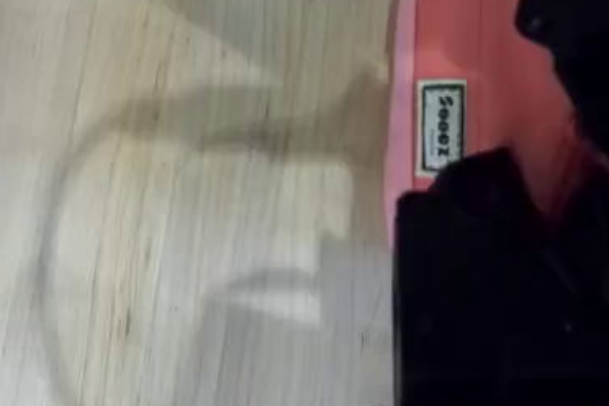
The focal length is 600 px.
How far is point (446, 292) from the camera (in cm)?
13.0
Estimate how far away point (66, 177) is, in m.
0.25
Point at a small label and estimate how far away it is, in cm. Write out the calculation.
Pixel: (441, 143)
Endpoints: (419, 128), (464, 128)
Size in the image = 464 - 419 = 45 px
Actual size: about 1.7 cm
Distance = focal length * actual size / size in the image = 600 * 1.7 / 45 = 22.7 cm
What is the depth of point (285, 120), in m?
0.26
